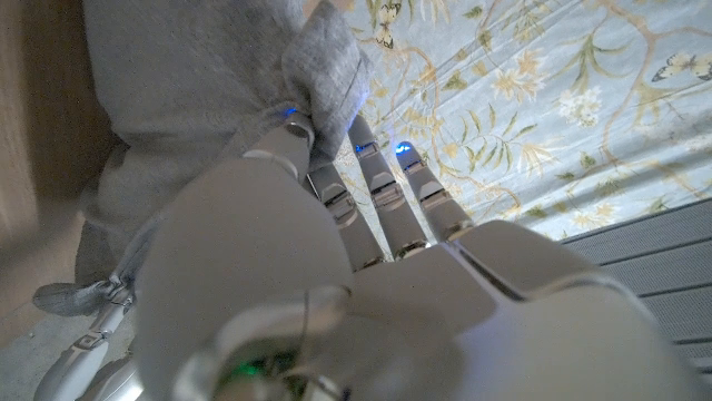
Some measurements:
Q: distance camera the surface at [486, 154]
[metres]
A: 0.667 metres
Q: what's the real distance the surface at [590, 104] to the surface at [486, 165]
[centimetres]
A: 22.8 centimetres
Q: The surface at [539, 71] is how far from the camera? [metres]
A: 0.540 metres
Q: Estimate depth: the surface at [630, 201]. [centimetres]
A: 60.8 centimetres
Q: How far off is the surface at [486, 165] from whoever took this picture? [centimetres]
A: 68.3 centimetres
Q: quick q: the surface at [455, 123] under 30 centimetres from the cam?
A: no
